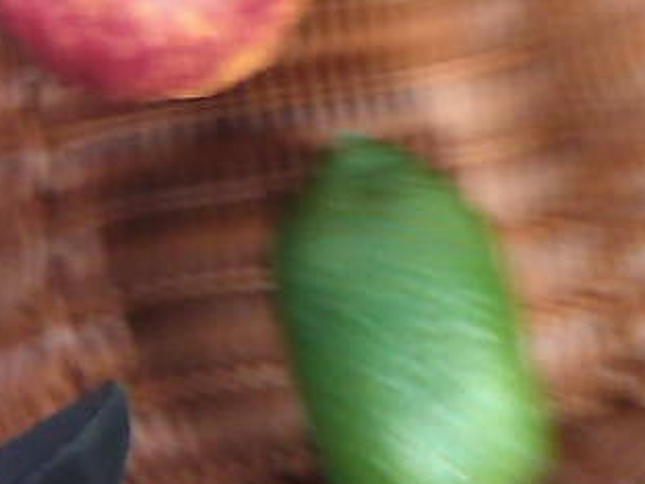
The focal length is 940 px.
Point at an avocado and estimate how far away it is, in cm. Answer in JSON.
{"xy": [410, 342], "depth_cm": 18.2}
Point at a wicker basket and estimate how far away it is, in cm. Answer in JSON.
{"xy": [625, 94], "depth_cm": 22.9}
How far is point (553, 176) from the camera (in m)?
0.25
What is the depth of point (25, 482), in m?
0.10
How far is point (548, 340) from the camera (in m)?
0.24
